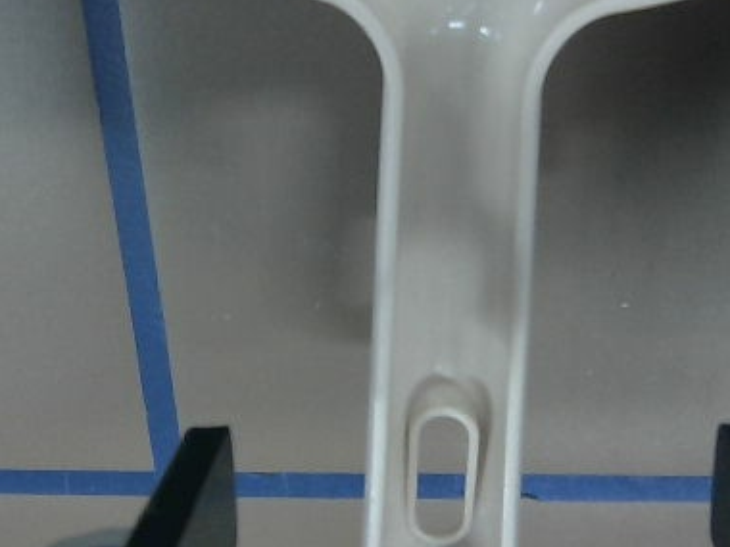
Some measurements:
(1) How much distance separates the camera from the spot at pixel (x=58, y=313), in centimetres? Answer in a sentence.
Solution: From the lens, the spot at pixel (x=58, y=313) is about 27.1 cm away.
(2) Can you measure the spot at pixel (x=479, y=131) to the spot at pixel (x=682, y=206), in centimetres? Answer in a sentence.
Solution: The Euclidean distance from the spot at pixel (x=479, y=131) to the spot at pixel (x=682, y=206) measures 9.0 cm.
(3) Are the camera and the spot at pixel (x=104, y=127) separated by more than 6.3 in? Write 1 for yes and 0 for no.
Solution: 1
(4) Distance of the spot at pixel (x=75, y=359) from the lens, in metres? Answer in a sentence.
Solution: In camera coordinates, the spot at pixel (x=75, y=359) has a depth of 0.277 m.
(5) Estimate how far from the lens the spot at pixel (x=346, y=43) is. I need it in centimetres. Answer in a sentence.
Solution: Along the camera's viewing axis, the spot at pixel (x=346, y=43) is 23.1 cm out.
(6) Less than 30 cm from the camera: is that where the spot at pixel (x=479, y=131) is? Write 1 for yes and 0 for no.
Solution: 1
